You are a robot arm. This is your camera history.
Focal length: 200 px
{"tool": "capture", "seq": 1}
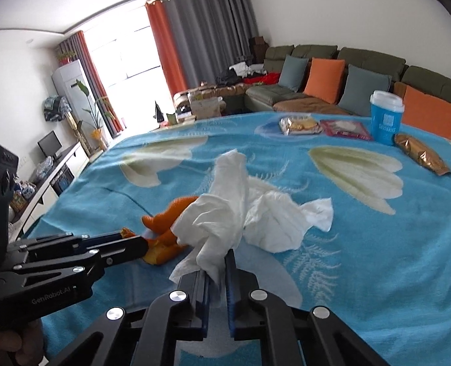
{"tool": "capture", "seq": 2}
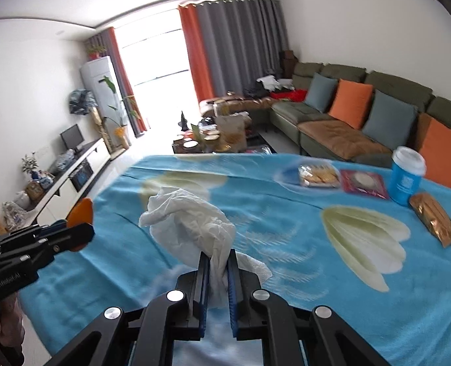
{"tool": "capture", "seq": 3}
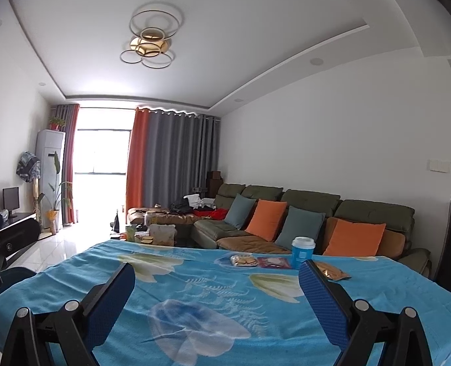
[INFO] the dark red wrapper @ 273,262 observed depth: 49 cm
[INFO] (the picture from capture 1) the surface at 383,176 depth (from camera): 19 cm
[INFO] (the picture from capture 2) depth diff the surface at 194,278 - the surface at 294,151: -181 cm
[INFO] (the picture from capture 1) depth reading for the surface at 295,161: 23 cm
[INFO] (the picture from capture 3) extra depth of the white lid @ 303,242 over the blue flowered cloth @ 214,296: 15 cm
